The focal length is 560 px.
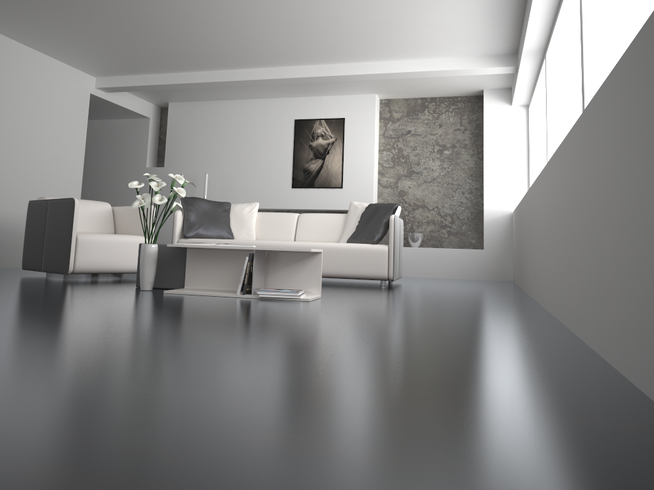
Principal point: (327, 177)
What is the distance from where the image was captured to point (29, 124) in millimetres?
6433

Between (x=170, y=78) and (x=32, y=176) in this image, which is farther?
(x=170, y=78)

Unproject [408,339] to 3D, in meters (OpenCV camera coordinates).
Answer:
(0.30, 0.59, 2.05)

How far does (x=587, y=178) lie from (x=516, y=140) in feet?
17.9

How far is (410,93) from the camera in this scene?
7769 millimetres

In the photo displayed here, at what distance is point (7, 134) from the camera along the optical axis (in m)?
6.14

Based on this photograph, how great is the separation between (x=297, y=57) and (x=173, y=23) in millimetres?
1480

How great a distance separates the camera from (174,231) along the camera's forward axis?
18.5 ft

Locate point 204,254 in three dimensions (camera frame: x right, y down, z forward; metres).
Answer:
(-0.85, 0.53, 3.88)

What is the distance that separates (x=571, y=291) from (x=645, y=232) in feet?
3.90

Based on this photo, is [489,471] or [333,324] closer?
[489,471]

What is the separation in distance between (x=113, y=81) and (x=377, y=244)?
4.42 m

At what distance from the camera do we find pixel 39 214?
15.9 ft

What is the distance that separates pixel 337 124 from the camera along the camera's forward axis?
26.1ft

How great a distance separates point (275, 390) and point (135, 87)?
22.4 ft

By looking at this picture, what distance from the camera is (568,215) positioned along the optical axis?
8.22 ft

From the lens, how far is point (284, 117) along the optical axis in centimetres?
818

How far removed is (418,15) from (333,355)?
4167mm

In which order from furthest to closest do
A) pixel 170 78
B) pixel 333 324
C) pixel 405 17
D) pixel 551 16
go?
pixel 170 78 → pixel 405 17 → pixel 551 16 → pixel 333 324

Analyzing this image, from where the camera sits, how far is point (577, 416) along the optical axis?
3.67 feet

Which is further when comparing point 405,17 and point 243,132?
point 243,132

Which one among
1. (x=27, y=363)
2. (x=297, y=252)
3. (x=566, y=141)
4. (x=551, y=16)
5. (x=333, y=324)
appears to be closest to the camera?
(x=27, y=363)

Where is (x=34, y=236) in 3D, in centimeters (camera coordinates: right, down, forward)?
(-252, 51, 485)
